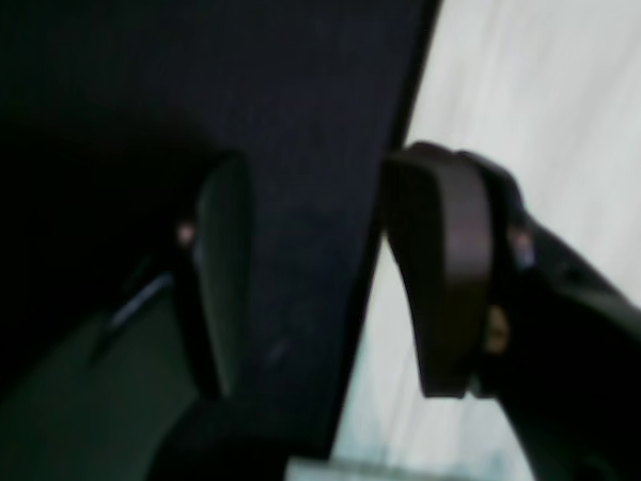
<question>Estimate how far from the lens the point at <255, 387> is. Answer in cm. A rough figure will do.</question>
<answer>19</answer>
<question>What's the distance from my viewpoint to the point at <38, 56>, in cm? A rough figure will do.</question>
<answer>19</answer>
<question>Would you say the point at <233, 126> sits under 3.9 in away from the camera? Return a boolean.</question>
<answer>false</answer>
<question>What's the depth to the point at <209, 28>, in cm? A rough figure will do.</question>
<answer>18</answer>
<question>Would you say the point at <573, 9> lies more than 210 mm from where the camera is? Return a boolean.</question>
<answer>false</answer>
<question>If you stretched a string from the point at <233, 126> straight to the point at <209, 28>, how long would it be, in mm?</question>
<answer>32</answer>
